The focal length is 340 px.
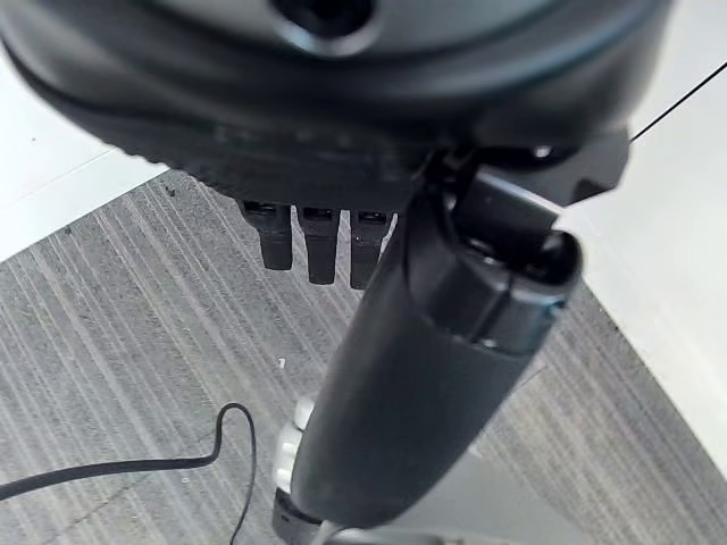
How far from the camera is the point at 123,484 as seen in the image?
0.54m

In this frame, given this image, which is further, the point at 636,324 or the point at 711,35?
the point at 636,324

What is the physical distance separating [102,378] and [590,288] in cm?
85.8

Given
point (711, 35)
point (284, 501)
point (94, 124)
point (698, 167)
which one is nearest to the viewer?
point (94, 124)

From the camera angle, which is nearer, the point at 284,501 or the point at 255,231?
the point at 284,501

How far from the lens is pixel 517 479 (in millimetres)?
575

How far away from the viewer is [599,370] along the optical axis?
2.031 feet

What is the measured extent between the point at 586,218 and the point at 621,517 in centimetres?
50.2

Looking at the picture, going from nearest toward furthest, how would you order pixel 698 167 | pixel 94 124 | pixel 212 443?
pixel 94 124, pixel 698 167, pixel 212 443

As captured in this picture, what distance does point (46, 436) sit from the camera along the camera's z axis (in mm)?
543

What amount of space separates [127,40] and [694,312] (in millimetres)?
656

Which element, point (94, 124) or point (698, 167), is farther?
point (698, 167)

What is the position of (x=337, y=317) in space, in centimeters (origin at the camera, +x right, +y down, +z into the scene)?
(-7.0, 5.7, 61.0)

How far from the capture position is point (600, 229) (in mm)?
550

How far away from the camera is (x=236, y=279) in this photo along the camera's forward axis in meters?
0.61

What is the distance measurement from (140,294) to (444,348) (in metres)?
0.68

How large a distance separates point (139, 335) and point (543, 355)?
0.69 m

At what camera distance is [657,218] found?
17.88 inches

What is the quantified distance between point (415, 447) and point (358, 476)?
1.8 cm

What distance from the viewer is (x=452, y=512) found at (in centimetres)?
11.9

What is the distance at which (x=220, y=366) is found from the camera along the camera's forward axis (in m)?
0.58

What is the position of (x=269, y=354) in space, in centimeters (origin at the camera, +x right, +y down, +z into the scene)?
(-18.5, 11.9, 59.4)

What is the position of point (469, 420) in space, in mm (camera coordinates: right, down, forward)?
(18, 27, 68)
